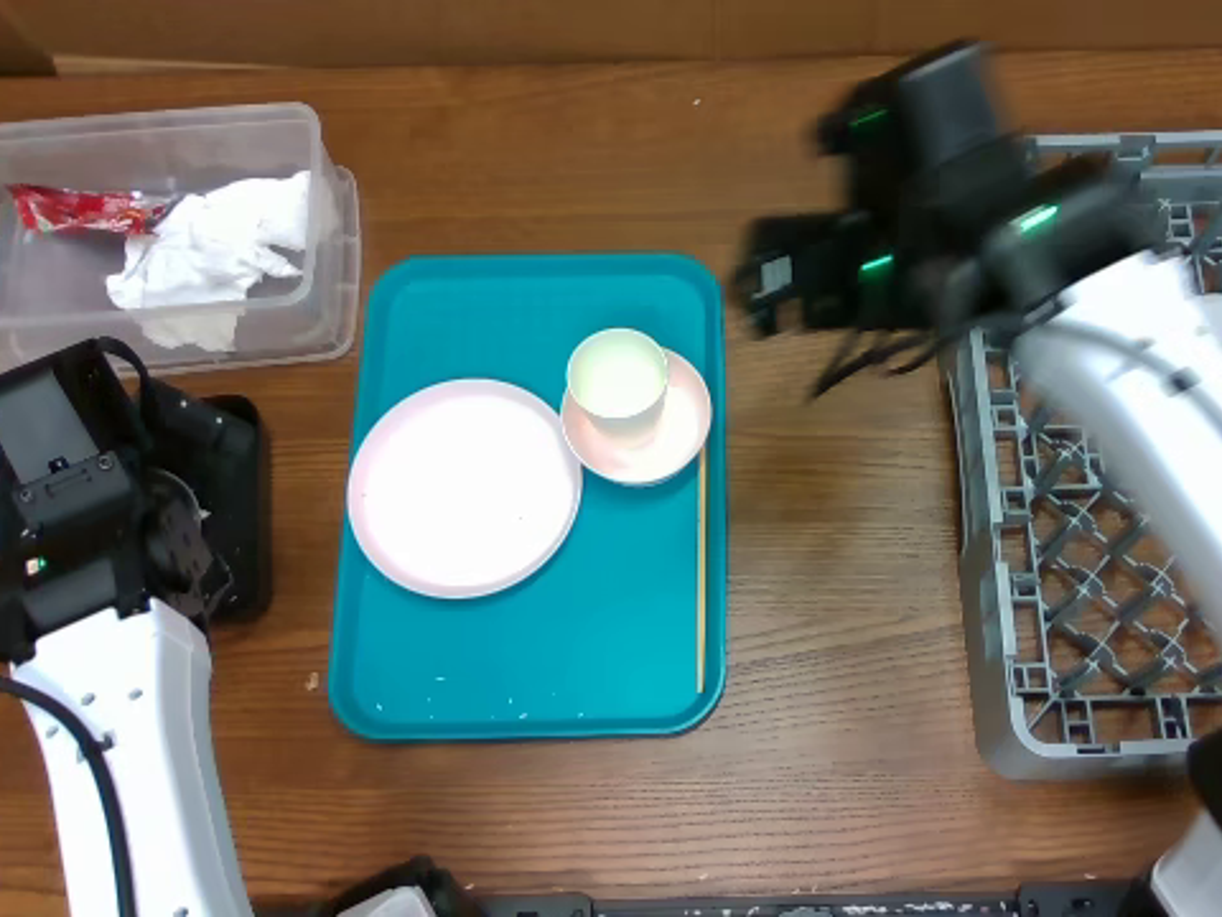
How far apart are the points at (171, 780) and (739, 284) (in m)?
0.419
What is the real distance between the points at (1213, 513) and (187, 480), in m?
0.547
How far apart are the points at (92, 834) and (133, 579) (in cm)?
10.5
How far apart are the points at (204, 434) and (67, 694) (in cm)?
25.8
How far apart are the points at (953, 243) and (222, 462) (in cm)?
43.6
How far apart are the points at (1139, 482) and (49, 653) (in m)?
0.453
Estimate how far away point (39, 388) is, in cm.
52.6
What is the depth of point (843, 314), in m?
0.658
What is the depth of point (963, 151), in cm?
54.4
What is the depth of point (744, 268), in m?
0.700
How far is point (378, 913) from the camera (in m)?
0.642
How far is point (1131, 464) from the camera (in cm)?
48.7
